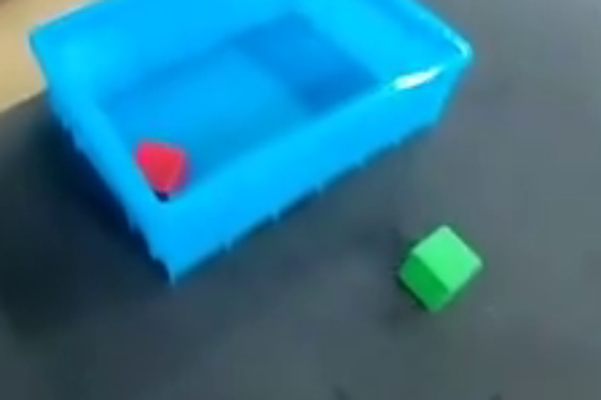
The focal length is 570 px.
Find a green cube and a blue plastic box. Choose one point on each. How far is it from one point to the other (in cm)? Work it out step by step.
Green cube: at (438, 269), depth ≈ 29.8 cm
Blue plastic box: at (272, 60), depth ≈ 38.8 cm
Gap across the image ≈ 18.4 cm
Depth gap = 38.8 - 29.8 = 9.0 cm
Straight-line distance = √(gap across the image² + depth gap²) = √(18.4² + 9.0²) = 20.5 cm
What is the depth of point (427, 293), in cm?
31.1
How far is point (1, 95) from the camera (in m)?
1.178
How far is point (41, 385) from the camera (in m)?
0.249
